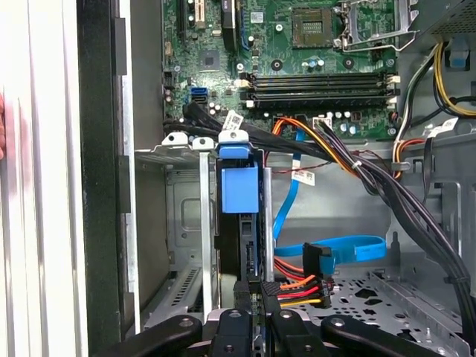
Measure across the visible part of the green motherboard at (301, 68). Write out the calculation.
True size ~ 24.3 cm
Opposite edges: (163, 67), (395, 70)
Apparent size = sqrt((395 - 163)**2 + (70 - 67)**2) = 232 px
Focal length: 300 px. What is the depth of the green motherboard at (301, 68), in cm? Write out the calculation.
Depth = focal length * true size / apparent size = 300 * 24.3 / 232 = 31.4 cm
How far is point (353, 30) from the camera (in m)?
0.305
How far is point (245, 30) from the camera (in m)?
0.311
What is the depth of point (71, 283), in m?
0.338
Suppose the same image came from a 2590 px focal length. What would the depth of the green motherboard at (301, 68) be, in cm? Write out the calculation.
Depth = focal length * true size / apparent size = 2590 * 24.3 / 232 = 271.3 cm
